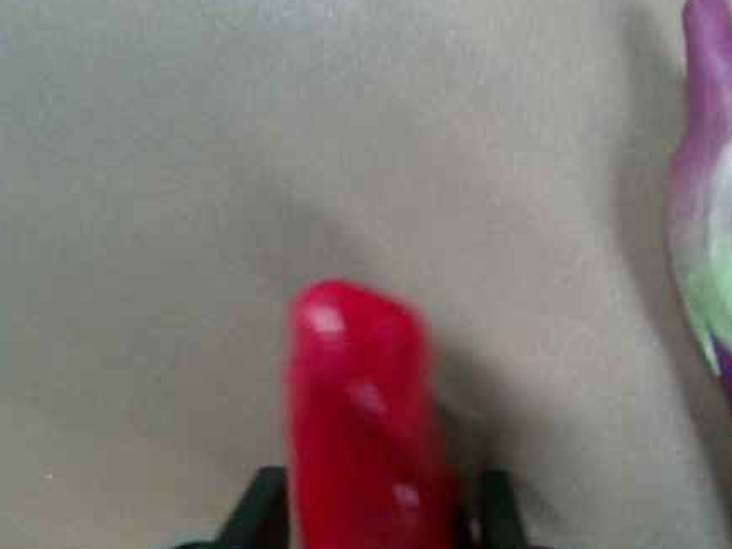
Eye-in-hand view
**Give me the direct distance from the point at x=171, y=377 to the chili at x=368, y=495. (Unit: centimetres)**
approx. 8.1 cm

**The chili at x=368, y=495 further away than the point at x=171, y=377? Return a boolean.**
false

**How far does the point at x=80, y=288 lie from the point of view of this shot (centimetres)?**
approx. 18.4 cm

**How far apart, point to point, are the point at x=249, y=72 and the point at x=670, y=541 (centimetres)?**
approx. 15.2 cm

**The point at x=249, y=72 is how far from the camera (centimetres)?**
approx. 16.5 cm

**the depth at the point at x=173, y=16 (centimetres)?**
approx. 16.9 cm

